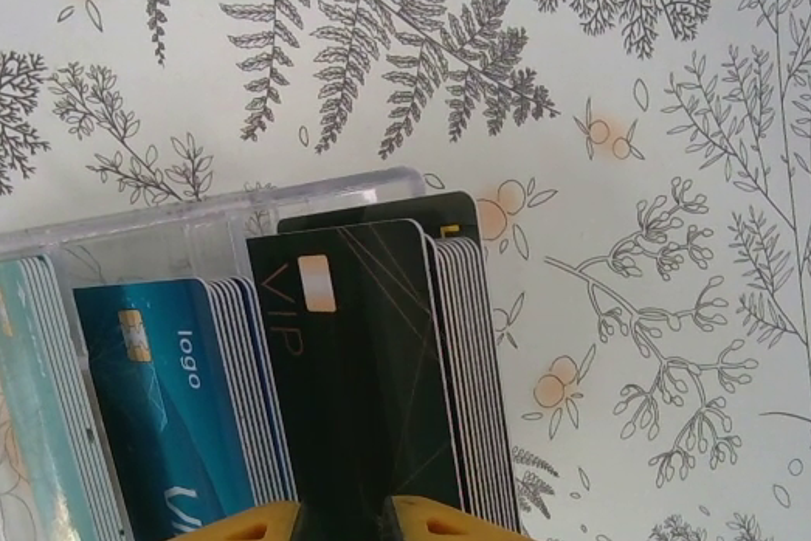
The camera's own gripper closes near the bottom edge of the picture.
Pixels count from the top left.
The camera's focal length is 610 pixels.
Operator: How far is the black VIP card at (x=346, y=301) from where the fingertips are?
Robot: about 4.0 cm
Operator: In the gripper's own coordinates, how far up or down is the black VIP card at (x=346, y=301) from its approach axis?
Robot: up by 2.4 cm
